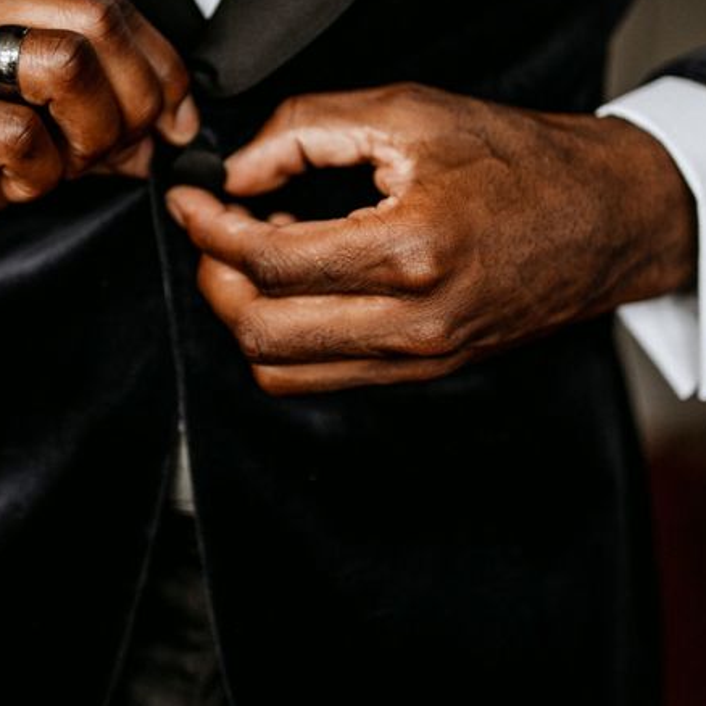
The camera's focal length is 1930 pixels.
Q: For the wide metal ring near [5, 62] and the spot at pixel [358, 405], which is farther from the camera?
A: The spot at pixel [358, 405].
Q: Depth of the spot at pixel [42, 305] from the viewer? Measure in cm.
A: 59.1 centimeters.
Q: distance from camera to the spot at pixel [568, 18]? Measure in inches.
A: 24.6 inches.
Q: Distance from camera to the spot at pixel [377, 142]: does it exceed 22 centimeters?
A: Yes.
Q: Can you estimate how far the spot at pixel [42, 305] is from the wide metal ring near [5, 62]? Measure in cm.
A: 11.1 centimeters.
